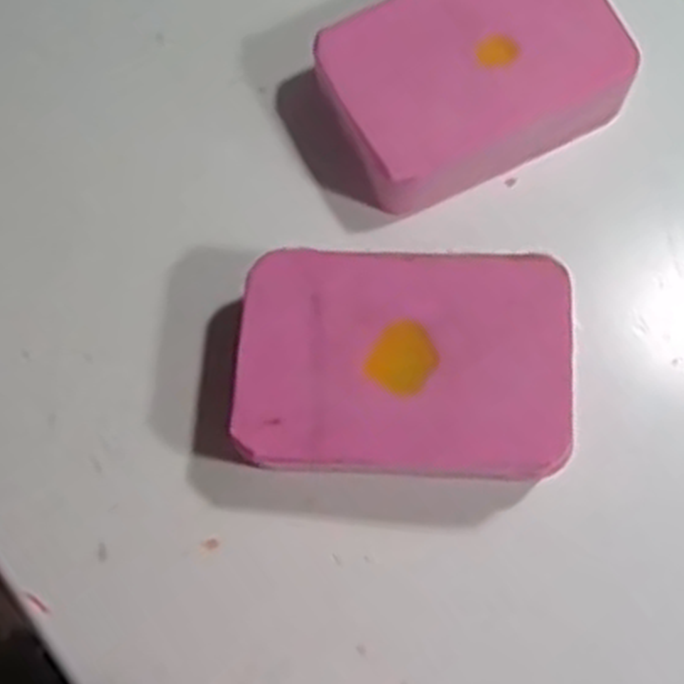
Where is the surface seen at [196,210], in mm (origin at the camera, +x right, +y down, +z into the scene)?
(-36, -33, 247)

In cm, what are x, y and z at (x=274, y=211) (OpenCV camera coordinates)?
(-1.7, -3.2, 24.6)

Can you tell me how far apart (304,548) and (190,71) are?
0.123 m

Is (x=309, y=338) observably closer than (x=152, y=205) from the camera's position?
Yes

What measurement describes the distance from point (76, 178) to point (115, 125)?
1.6 centimetres

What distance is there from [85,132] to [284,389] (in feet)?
0.303

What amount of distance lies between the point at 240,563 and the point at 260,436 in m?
0.034

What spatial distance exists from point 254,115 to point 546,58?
76 mm

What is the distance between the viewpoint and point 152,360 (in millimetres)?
239

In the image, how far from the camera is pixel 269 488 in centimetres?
23.0

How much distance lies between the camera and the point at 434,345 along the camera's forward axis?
0.683 ft

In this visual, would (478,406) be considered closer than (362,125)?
Yes

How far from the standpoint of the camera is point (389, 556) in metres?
0.227

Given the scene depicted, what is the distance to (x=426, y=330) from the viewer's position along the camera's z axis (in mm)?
210

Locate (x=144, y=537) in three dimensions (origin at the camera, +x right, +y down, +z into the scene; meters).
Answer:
(-0.043, 0.043, 0.230)

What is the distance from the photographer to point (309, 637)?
0.223 meters

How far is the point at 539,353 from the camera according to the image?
0.666 ft

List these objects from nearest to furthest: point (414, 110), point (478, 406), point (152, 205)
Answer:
point (478, 406)
point (414, 110)
point (152, 205)

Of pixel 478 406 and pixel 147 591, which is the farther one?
pixel 147 591

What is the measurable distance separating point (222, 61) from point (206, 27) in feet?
0.035

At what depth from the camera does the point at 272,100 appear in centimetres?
25.4

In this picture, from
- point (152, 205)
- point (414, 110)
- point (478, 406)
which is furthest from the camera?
point (152, 205)

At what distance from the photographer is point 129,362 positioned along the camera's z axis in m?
0.240
